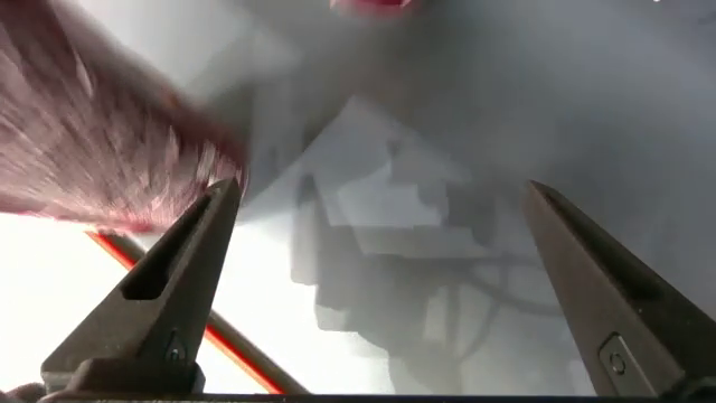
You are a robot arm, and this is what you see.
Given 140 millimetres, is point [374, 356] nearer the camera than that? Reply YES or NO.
NO
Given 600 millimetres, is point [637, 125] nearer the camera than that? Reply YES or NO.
YES
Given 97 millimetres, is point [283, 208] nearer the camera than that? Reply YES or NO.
NO
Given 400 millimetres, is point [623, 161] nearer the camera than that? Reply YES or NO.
YES
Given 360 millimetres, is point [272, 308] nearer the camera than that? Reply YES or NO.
YES
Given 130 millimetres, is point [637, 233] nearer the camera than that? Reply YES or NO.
NO
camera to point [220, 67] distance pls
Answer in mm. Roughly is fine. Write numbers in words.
Two hundred forty millimetres
